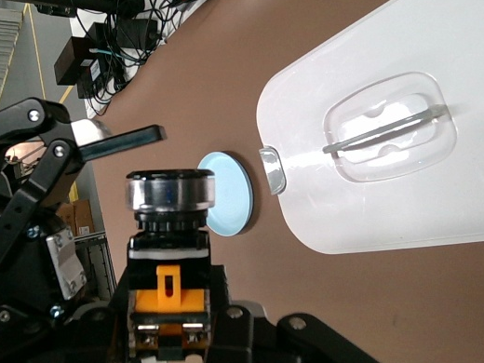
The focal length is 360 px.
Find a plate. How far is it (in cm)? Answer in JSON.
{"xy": [230, 212], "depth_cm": 77.1}
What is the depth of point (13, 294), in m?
0.180
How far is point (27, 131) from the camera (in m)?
0.180
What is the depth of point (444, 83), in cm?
32.3
